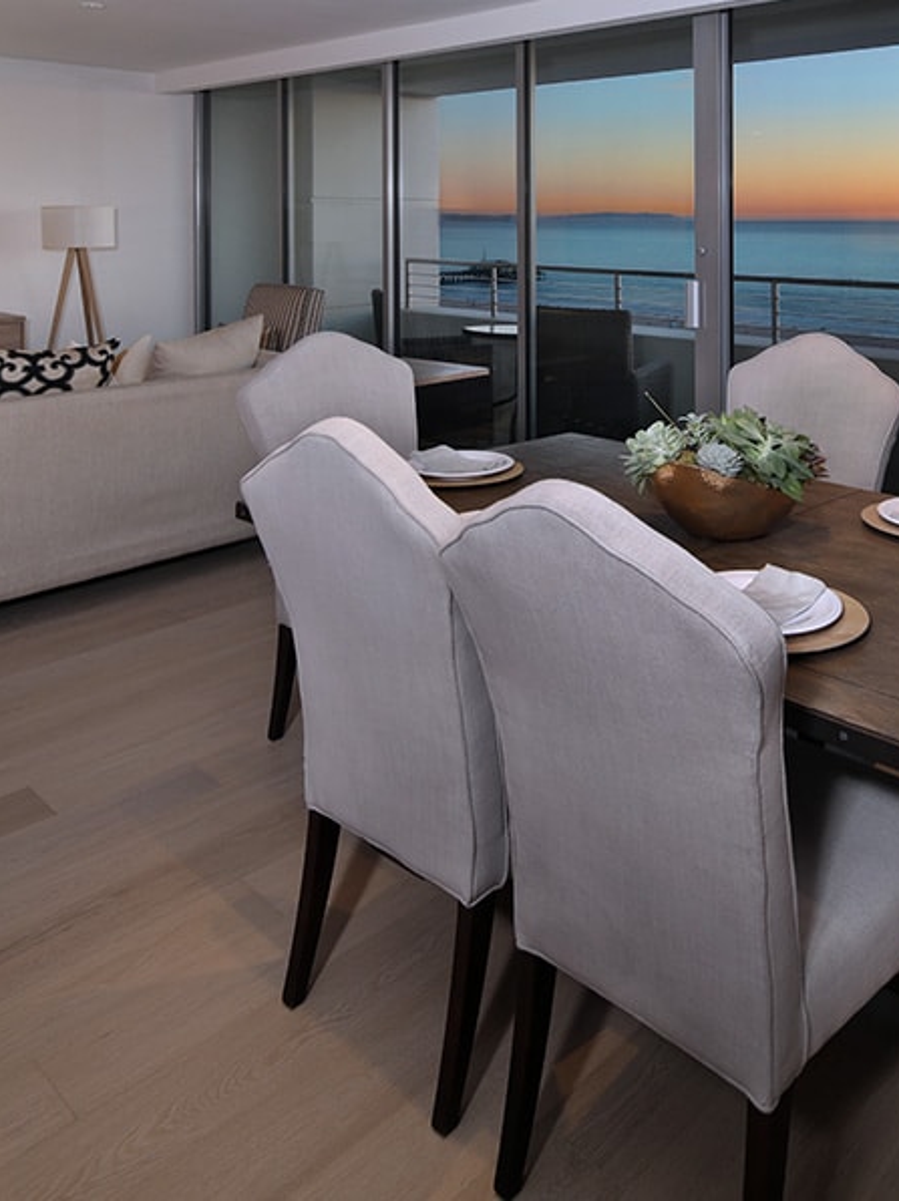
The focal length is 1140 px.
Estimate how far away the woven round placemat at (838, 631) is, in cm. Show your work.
Edge pixels: (795, 656), (855, 597)
Actual size: about 11.5 cm
Apparent size = sqrt((855 - 795)^2 + (656 - 597)^2) = 84 px
Depth = focal length * actual size / apparent size = 1140 * 11.5 / 84 = 156.1 cm
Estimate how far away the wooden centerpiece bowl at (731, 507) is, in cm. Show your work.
Edge pixels: (645, 483), (786, 520)
Actual size: about 25.2 cm
Apparent size = sqrt((786 - 645)^2 + (520 - 483)^2) = 146 px
Depth = focal length * actual size / apparent size = 1140 * 25.2 / 146 = 196.8 cm
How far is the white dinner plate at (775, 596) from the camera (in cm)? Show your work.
Edge pixels: (717, 574), (842, 613)
Actual size: about 18.5 cm
Apparent size = sqrt((842 - 717)^2 + (613 - 574)^2) = 131 px
Depth = focal length * actual size / apparent size = 1140 * 18.5 / 131 = 161.0 cm
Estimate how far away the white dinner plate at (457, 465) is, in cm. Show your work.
Edge pixels: (411, 462), (517, 462)
Actual size: about 23.8 cm
Apparent size = 517 - 411 = 106 px
Depth = focal length * actual size / apparent size = 1140 * 23.8 / 106 = 256.0 cm
